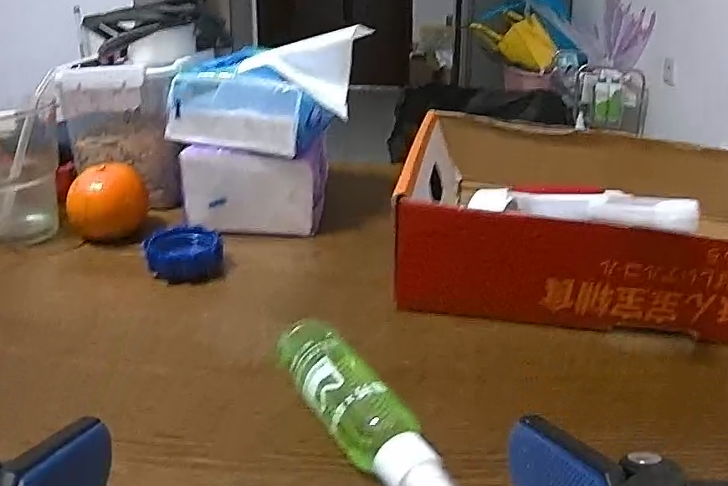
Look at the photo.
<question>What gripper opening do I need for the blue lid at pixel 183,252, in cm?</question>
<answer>5.3 cm</answer>
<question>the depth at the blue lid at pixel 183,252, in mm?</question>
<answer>400 mm</answer>
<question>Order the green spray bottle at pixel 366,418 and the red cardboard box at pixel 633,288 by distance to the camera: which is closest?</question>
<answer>the green spray bottle</answer>
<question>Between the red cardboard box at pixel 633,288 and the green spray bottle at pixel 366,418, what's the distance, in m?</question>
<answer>0.185 m</answer>
